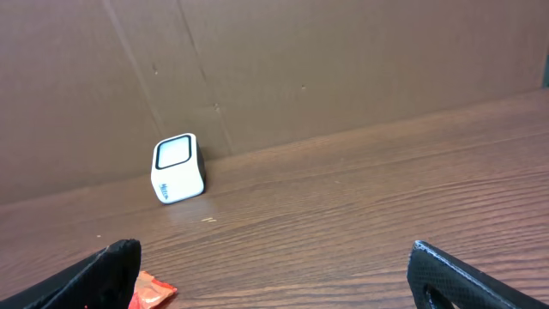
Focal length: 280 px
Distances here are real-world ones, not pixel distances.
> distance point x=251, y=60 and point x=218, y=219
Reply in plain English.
The straight-line distance between point x=251, y=60 and point x=218, y=219 is 325 millimetres.
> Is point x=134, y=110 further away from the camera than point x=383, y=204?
Yep
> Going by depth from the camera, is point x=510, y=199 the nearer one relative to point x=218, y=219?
Yep
